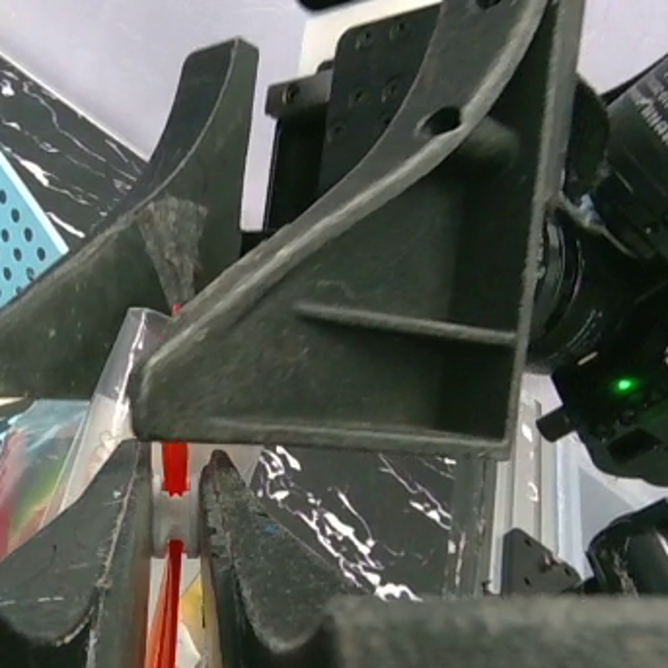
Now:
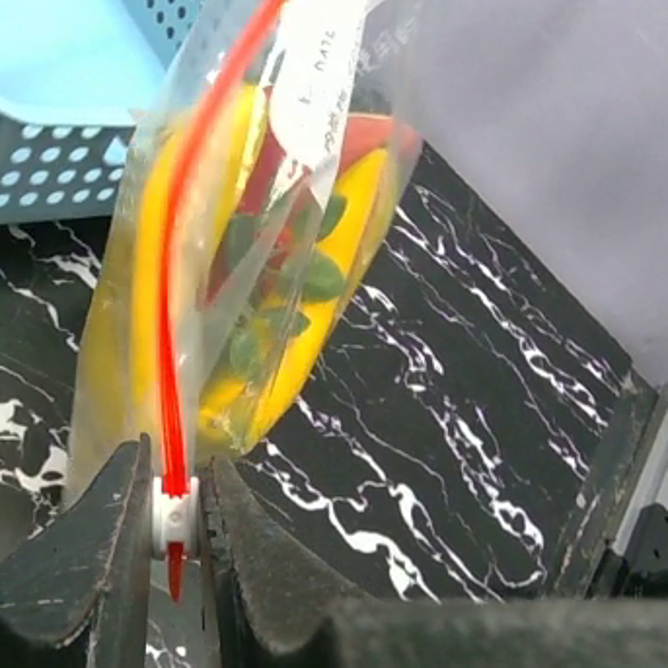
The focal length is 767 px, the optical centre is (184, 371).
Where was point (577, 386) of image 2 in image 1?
hidden
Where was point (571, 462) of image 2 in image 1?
[434, 515]
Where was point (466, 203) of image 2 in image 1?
hidden
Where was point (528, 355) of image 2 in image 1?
hidden
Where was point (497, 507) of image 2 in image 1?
[382, 593]
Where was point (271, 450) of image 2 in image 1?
hidden
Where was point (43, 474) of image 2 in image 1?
out of view
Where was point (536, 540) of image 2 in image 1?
hidden
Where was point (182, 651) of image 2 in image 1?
out of view
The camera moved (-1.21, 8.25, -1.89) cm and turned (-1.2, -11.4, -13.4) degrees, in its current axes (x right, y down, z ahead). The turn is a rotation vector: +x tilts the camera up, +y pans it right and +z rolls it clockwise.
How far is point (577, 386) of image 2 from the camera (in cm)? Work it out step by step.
Same point in image 1: hidden, so can't triangulate
Depth: about 59.1 cm
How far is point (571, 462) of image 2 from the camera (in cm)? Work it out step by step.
Same point in image 1: (434, 515)
Lens distortion: small
Corrected for the turn = (434, 515) rotated by (1.2, 11.4, 13.4) degrees = (570, 587)
Parallax in y = 587 - 462 = 125 px
Pixels from centre = 587 - 371 = 216 px
Depth = (focal length * move down - pixels from centre * move ahead) / parallax = (767 * 8.25 - 216 * (-1.89)) / 125 = (6327.75 - (-408.24)) / 125 = 6735.99 / 125 = 53.9 cm
